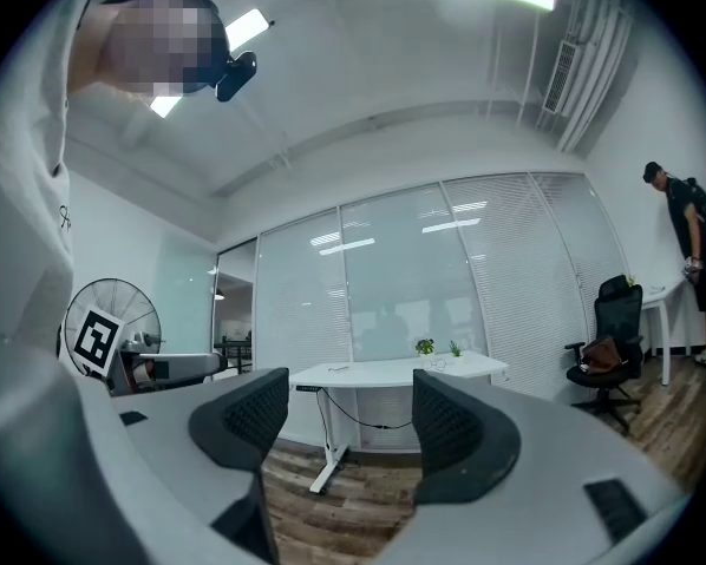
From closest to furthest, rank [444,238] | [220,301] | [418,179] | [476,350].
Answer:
[476,350], [444,238], [418,179], [220,301]

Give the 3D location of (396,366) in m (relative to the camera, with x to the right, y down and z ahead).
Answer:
(0.283, 0.545, 1.089)

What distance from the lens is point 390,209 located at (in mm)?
1646

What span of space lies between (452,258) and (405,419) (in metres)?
1.35

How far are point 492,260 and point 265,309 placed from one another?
87.12 inches

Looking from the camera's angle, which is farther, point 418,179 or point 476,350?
point 418,179

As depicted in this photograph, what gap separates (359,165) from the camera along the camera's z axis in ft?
6.17

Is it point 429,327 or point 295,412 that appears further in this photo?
point 295,412

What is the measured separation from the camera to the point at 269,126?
1.61 metres

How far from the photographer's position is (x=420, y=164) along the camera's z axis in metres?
1.67

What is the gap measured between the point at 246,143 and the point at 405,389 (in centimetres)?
322.9

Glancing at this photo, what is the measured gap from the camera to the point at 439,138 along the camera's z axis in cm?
168.1

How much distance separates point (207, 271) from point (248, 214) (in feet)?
3.40

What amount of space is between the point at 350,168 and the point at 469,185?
1.32 m

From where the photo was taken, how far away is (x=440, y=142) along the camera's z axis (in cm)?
166.5

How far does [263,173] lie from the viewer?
2.39 metres

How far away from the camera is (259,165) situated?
2243 mm

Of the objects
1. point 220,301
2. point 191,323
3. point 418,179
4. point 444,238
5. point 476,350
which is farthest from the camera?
point 220,301

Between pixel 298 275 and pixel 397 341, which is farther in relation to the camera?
pixel 298 275

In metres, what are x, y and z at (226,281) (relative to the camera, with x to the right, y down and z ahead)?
(-1.763, -0.017, 2.160)

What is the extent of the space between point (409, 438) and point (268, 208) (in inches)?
115.57

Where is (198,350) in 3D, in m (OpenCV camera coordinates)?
(-2.005, 0.902, 1.795)

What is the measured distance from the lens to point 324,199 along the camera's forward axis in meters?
1.90
